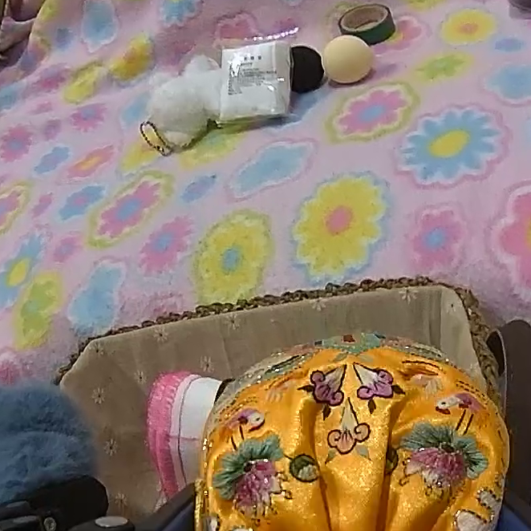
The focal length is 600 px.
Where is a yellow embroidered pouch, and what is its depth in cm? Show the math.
Pixel: (350, 491)
Edge pixels: (201, 475), (496, 518)
Size in pixels = √((496 − 201)² + (518 − 475)²) = 298 px
Actual size ≈ 5.7 cm
Distance = focal length × actual size ÷ size in pixels = 600 × 5.7 ÷ 298 = 11.5 cm
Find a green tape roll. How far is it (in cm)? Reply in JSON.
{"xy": [372, 24], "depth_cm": 48.1}
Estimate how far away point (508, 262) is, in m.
0.272
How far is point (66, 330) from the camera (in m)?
0.359
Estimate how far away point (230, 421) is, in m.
0.119
